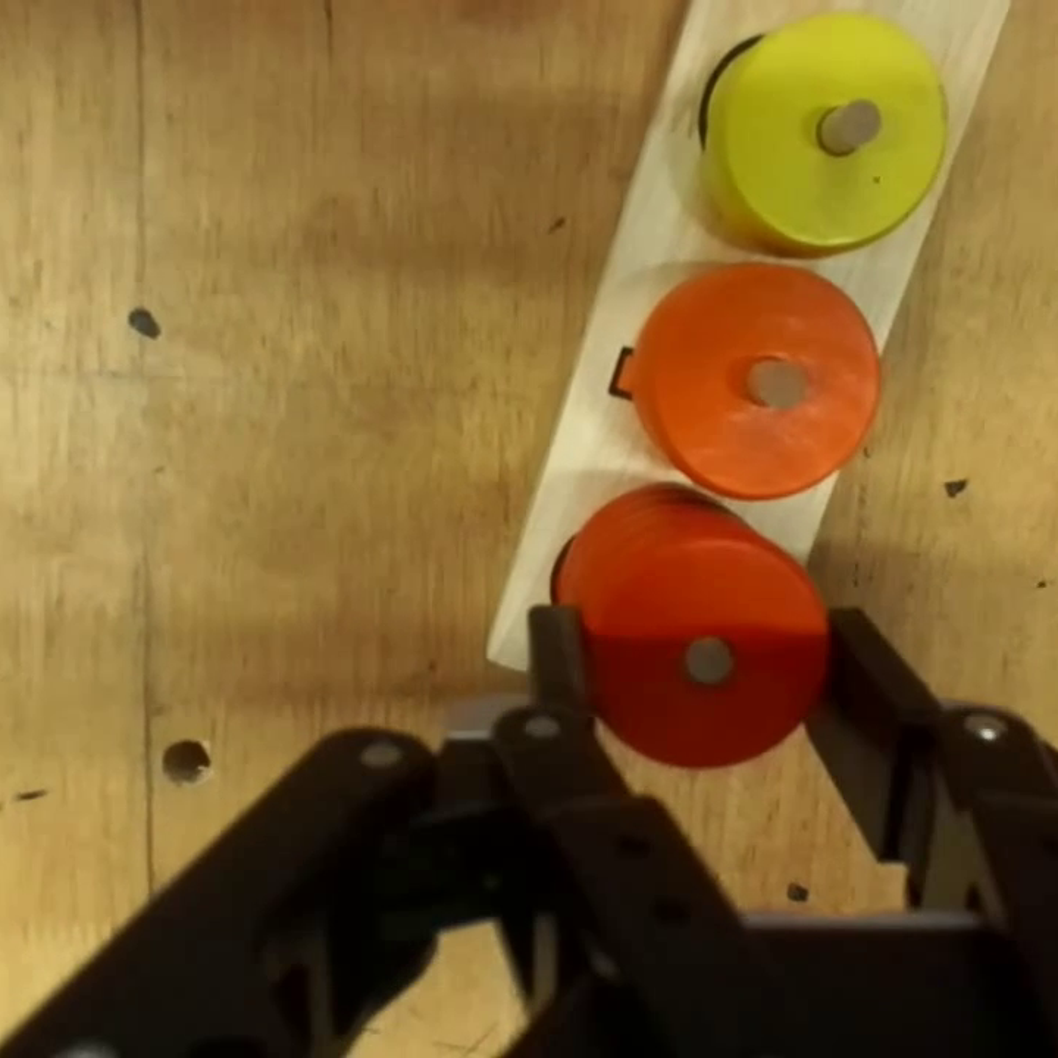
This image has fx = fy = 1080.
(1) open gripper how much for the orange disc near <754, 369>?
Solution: Around 3.8 cm.
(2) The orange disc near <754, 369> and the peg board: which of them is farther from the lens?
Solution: The peg board.
